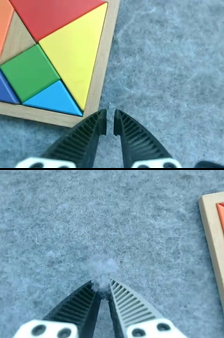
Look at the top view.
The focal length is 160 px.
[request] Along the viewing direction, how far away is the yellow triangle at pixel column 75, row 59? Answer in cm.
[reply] 12.8 centimeters
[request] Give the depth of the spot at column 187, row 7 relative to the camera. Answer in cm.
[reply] 15.1 centimeters
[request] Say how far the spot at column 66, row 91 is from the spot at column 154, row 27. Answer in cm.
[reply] 9.6 centimeters
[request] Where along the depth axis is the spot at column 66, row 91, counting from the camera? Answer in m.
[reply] 0.124 meters
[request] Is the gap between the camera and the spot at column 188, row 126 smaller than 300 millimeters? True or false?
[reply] true
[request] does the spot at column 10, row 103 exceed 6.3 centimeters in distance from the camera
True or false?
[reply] true
